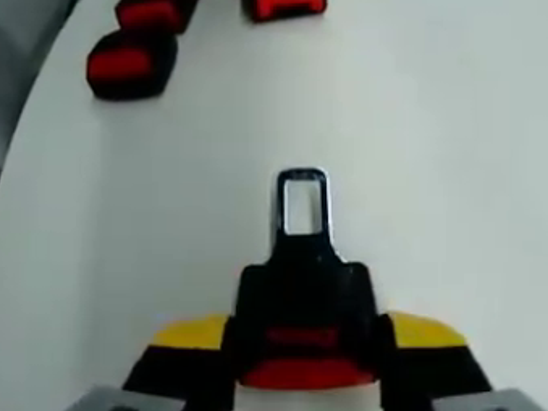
Input: Is the surface at <490, 62> or is the surface at <217, 350> the farther one from the camera?
Output: The surface at <490, 62>
Input: The surface at <183, 253>: less than 30 cm from camera?
Output: Yes
Input: Estimate depth: the surface at <46, 44>. Report lengths in centimeters.
Output: 25 cm
